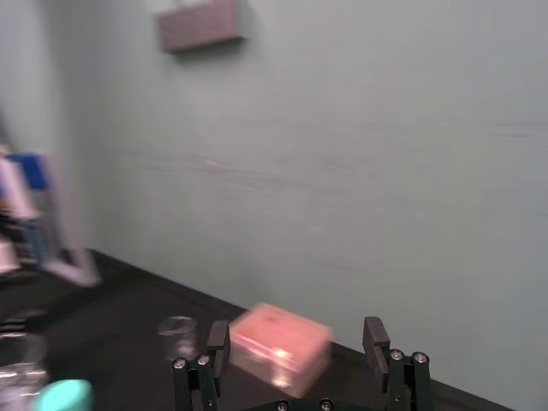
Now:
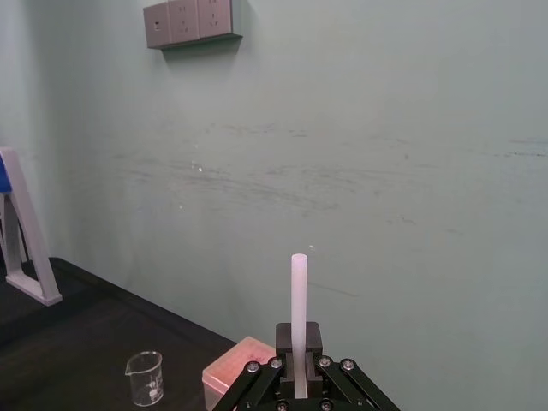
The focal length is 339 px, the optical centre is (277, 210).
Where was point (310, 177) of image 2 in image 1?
[313, 165]
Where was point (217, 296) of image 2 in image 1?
[231, 279]
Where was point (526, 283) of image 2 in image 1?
[508, 251]
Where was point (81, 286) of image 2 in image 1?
[112, 270]
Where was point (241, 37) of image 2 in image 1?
[245, 39]
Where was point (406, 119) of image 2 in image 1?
[397, 108]
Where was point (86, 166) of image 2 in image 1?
[104, 164]
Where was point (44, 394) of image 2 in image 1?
[95, 353]
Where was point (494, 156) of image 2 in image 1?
[476, 138]
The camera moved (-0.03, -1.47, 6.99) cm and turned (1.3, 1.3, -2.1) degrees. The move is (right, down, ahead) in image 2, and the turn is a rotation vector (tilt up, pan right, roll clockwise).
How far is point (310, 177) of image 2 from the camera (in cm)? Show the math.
Match in image 1: (313, 165)
Lens distortion: small
With the camera's turn undone = (313, 165) rotated by (-1.3, -1.3, 2.1) degrees = (307, 174)
Parallax in x = 307 - 310 = -3 px, too small to triangulate
Depth by eye ≈ 68.7 cm
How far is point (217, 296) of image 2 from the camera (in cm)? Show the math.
Match in image 1: (231, 279)
Lens distortion: small
With the camera's turn undone = (231, 279) rotated by (-1.3, -1.3, 2.1) degrees = (220, 285)
Parallax in y = 285 - 296 = -11 px
Pixels from centre = 285 - 210 = 75 px
Depth = (focal length × move down - pixels from centre × move ahead) / parallax = (339 × (-1.47) - 75 × 6.99) / (-11) = (-498.33 - 524.25) / (-11) = -1022.58 / (-11) = 93.0 cm
